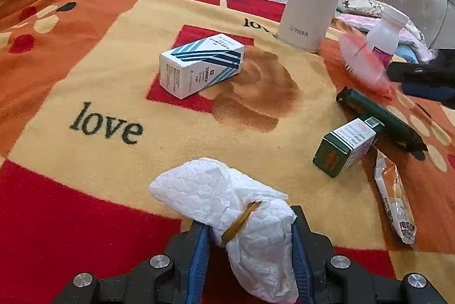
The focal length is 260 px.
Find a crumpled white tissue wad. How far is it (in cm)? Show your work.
Location: (236, 213)
Opposite edges: (219, 246), (276, 190)
Apparent size = sqrt((276 - 219)^2 + (246 - 190)^2) = 80 px
Physical size ≈ 3.5 cm
Distance from the camera = focal length * physical size / apparent size = 260 * 3.5 / 80 = 11.4 cm
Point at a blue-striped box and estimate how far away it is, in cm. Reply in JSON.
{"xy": [202, 64], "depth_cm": 18.7}
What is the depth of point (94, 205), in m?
0.119
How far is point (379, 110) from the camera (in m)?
0.204
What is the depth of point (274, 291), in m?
0.099
